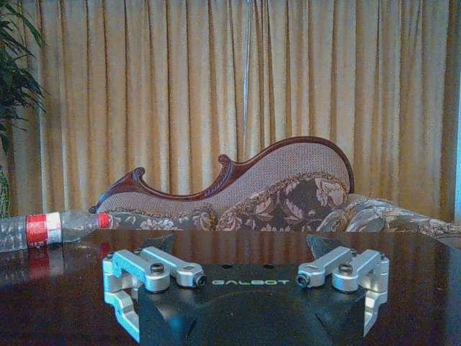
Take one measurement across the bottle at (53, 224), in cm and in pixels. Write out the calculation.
Real size ≈ 5.7 cm
Endpoints: (52, 213), (56, 242)
Size in pixels = √((56 - 52)² + (242 - 213)²) = 29 px
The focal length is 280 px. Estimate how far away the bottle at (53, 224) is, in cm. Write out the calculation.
Depth = focal length × real size / size in pixels = 280 × 5.7 / 29 = 55.0 cm
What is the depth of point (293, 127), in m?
2.319
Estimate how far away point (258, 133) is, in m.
2.287
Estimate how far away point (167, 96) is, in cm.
231.3
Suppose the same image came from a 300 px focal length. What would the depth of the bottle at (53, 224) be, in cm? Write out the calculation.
Depth = focal length × real size / size in pixels = 300 × 5.7 / 29 = 59.0 cm
